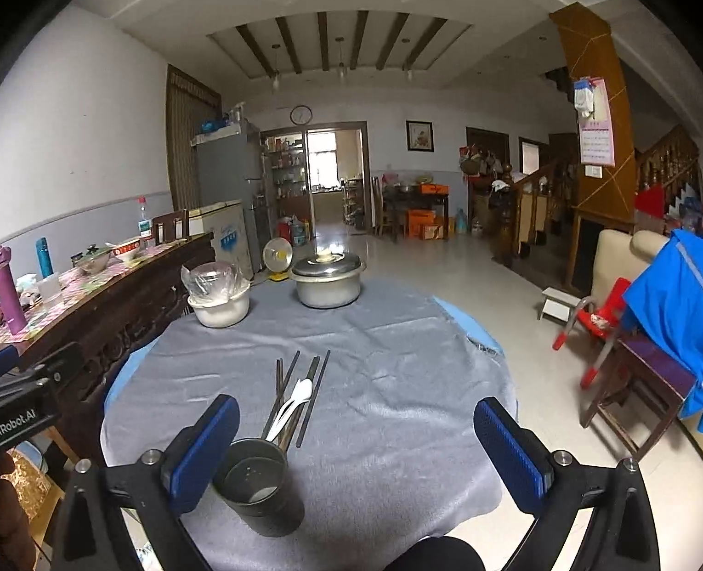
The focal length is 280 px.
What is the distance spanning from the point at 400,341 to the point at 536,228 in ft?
10.634

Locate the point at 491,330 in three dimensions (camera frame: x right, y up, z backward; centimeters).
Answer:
(93.7, -28.6, -170.6)

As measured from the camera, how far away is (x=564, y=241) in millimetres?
2452

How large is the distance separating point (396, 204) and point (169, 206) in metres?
3.313

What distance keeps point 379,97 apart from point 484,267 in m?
3.426

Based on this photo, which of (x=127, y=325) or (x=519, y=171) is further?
(x=519, y=171)

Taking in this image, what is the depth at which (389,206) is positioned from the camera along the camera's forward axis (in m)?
4.493

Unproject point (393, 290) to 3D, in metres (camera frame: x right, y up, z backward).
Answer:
(0.127, -0.015, -0.861)

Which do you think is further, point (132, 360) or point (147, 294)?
point (147, 294)

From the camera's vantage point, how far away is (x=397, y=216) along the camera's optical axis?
14.812 ft

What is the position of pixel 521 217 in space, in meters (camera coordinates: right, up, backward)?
(1.972, 0.838, -2.815)

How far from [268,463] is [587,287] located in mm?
2409

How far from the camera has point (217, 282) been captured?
0.661 meters

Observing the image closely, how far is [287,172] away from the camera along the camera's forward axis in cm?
461.8

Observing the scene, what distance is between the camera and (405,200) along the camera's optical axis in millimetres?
4271

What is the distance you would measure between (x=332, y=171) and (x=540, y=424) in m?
4.857

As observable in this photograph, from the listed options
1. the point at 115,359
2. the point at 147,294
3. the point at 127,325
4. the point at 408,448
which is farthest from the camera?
the point at 147,294

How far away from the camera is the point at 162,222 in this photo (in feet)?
4.738

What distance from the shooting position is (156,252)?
818 millimetres

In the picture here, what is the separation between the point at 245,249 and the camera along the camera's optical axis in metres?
2.758

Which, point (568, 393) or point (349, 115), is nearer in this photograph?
point (568, 393)

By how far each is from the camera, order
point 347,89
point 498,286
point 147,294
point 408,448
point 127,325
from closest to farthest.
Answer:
point 408,448 < point 127,325 < point 147,294 < point 498,286 < point 347,89

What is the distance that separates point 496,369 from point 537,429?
823 mm
